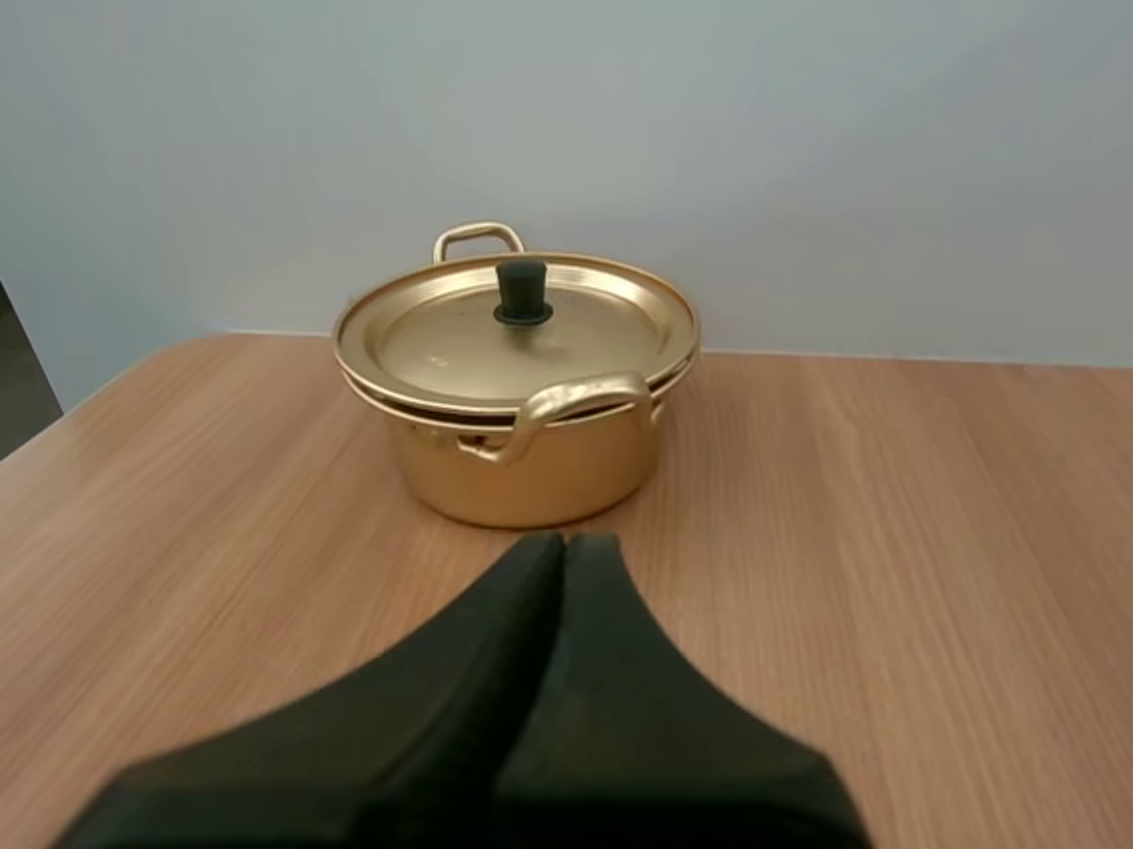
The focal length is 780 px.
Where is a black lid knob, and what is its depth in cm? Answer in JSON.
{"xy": [522, 278], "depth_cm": 35.4}
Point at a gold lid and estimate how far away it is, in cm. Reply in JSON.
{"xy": [428, 344], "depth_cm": 34.1}
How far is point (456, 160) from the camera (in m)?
0.457
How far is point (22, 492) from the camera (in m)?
0.371
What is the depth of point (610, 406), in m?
0.323
